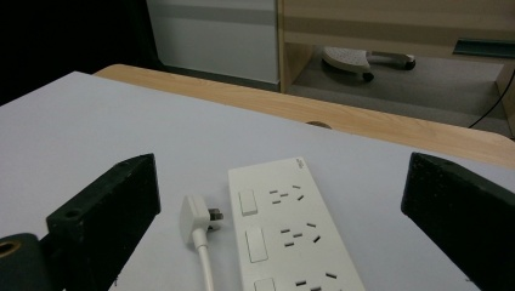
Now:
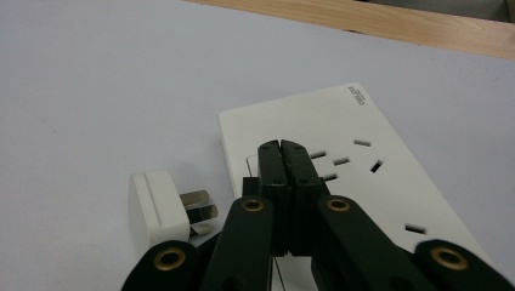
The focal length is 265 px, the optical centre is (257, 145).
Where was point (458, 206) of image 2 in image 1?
[349, 223]
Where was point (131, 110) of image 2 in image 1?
[181, 168]
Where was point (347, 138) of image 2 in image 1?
[289, 184]
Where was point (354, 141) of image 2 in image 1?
[292, 186]
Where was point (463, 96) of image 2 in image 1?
[369, 165]
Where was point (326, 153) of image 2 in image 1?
[277, 191]
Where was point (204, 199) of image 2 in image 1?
[217, 211]
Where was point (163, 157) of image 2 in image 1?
[197, 193]
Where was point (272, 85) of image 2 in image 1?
[261, 156]
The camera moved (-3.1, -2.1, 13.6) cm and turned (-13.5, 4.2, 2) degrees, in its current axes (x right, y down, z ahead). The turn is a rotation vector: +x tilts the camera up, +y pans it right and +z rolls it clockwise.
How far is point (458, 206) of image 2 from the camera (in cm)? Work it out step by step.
Same point in image 1: (349, 223)
Lens distortion: small
With the camera's turn undone = (349, 223) rotated by (13.5, -4.2, -2) degrees = (326, 155)
Parallax in x = 326 − 458 = -132 px
Pixels from centre = 326 − 257 = 69 px
Depth = (focal length × move right − pixels from centre × move ahead) ÷ parallax = (265 × (-3.1) − 69 × 13.6) ÷ (-132) = (-821.5 − 938.4) ÷ (-132) = -1759.9 ÷ (-132) = 13.3 cm
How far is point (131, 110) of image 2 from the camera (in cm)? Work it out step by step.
Same point in image 1: (181, 168)
Lens distortion: small
With the camera's turn undone = (181, 168) rotated by (13.5, -4.2, -2) degrees = (159, 108)
Parallax in x = 159 − 131 = 28 px
Pixels from centre = 159 − 257 = -98 px
Depth = (focal length × move right − pixels from centre × move ahead) ÷ parallax = (265 × (-3.1) − (-98) × 13.6) ÷ 28 = (-821.5 − (-1332.8)) ÷ 28 = 511.3 ÷ 28 = 18.3 cm
